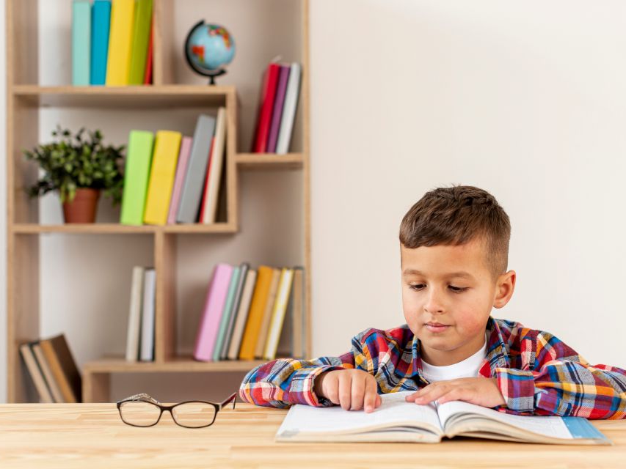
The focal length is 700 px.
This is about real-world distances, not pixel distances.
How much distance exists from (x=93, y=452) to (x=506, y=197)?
5.56 ft

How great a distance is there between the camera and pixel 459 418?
844 mm

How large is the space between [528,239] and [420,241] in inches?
45.9

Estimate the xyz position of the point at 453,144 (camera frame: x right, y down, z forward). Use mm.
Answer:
(448, -286, 2231)

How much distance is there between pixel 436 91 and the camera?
2.24 meters

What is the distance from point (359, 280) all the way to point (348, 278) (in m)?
0.03

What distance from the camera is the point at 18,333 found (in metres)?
2.09

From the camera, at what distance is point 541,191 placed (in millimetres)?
2211

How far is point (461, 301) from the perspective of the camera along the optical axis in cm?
115

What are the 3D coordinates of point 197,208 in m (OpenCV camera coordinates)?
(-0.35, -0.08, 2.12)

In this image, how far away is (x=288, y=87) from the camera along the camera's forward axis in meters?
2.12

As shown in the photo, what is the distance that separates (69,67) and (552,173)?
5.25ft

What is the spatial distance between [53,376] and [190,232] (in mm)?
588

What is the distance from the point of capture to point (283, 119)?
2136 millimetres

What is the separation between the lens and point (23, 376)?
208cm

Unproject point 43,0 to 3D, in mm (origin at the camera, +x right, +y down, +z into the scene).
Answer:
(-882, -768, 2316)

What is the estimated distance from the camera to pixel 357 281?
223cm

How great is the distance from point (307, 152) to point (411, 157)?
382 millimetres
